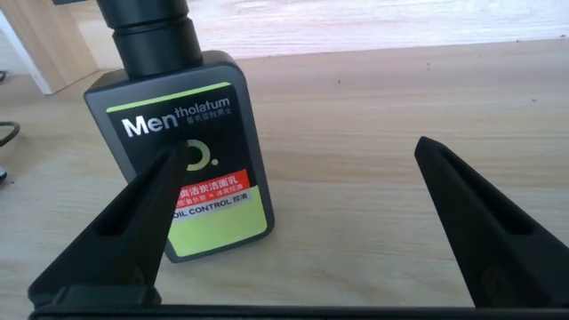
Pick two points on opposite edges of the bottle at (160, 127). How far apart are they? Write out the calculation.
Actual size ≈ 6.5 cm
Edge pixels: (112, 152), (246, 85)
Size in the image = √((246 - 112)² + (152 - 85)²) = 150 px
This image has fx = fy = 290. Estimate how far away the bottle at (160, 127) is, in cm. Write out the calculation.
Distance = focal length × actual size / size in the image = 290 × 6.5 / 150 = 12.6 cm
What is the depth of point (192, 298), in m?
0.150
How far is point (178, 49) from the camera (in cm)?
11.6
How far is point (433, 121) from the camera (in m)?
0.258
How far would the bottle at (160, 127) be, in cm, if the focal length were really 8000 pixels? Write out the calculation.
Distance = focal length × actual size / size in the image = 8000 × 6.5 / 150 = 346.7 cm
